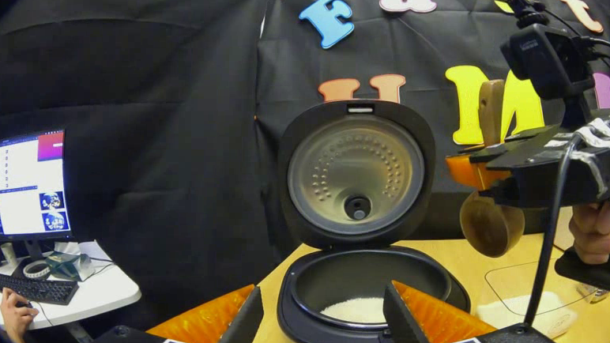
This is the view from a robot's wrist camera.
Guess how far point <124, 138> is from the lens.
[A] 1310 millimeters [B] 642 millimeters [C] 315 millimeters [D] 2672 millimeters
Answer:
B
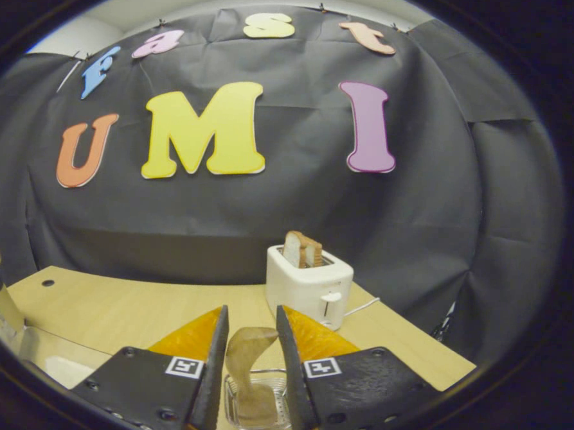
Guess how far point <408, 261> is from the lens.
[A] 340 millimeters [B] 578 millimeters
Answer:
B
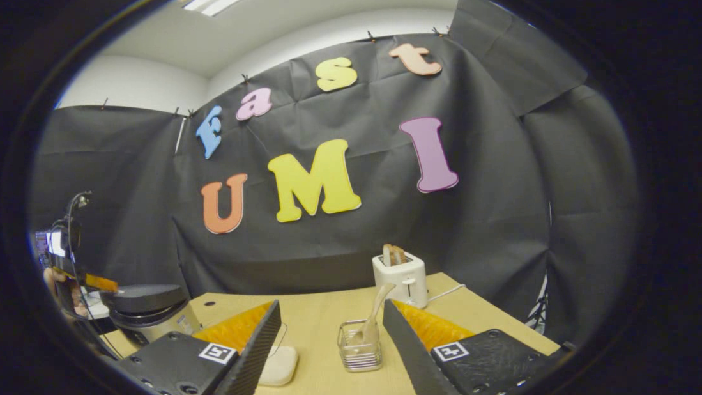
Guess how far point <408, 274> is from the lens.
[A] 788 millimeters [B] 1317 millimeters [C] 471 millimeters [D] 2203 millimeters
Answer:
C
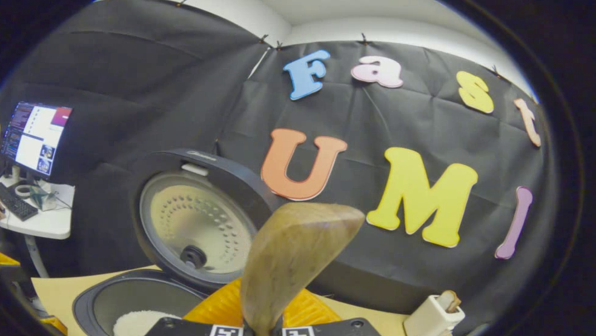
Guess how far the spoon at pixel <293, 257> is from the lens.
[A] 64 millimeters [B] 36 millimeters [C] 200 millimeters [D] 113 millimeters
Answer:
A
